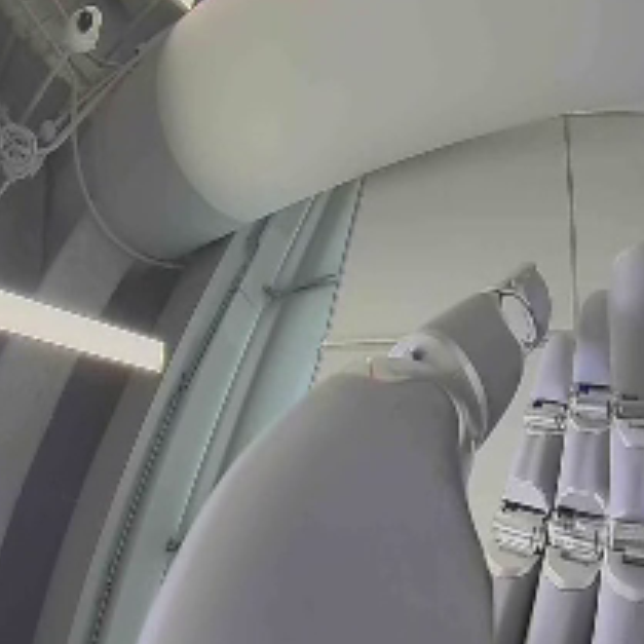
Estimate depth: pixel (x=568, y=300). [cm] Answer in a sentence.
From the lens, pixel (x=568, y=300) is about 98.4 cm away.
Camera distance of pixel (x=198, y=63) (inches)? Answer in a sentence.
The camera sees pixel (x=198, y=63) at a depth of 54.3 in.
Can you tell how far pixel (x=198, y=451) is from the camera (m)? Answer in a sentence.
Looking through the camera, pixel (x=198, y=451) is about 2.033 m away.
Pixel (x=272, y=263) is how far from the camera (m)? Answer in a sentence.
The camera is separated from pixel (x=272, y=263) by 2.485 m.
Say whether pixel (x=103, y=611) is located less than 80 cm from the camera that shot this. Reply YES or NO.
NO
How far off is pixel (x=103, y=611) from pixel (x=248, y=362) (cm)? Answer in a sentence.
A string stretched from pixel (x=248, y=362) to pixel (x=103, y=611) would measure 121.1 cm.
